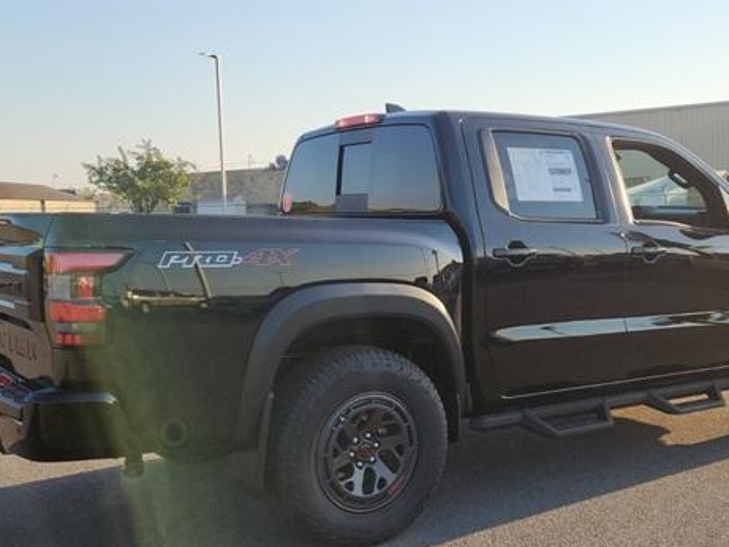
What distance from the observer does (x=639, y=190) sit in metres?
10.1

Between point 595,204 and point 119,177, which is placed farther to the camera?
point 119,177

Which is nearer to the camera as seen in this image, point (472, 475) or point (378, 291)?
point (378, 291)

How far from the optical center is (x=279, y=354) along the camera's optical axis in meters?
3.31

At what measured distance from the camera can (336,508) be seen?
3494 mm

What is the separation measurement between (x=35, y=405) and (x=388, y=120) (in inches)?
91.6

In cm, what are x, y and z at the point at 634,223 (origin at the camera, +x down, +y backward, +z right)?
(-28, -442, 152)

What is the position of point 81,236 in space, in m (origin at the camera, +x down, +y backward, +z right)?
(-0.14, -3.05, -1.05)

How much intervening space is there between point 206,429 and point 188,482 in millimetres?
1389

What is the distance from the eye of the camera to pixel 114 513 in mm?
4079

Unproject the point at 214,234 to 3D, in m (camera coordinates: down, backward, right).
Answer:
(-0.15, -3.23, -0.60)

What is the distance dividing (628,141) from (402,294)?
195 centimetres

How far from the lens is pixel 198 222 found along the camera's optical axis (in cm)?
322

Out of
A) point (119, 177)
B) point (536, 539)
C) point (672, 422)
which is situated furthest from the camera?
point (119, 177)

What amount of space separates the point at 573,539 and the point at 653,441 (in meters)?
1.74

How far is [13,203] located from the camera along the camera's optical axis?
54.5 m

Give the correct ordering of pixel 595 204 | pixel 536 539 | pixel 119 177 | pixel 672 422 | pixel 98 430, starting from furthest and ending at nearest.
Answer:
pixel 119 177 > pixel 672 422 > pixel 595 204 > pixel 536 539 > pixel 98 430

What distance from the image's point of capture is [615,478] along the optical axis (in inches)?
173

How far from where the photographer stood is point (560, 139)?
4.39m

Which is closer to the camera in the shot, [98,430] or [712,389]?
[98,430]

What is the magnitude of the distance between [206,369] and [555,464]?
2416 mm

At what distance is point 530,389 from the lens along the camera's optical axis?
13.5 feet

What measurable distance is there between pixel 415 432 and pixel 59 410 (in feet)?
5.00
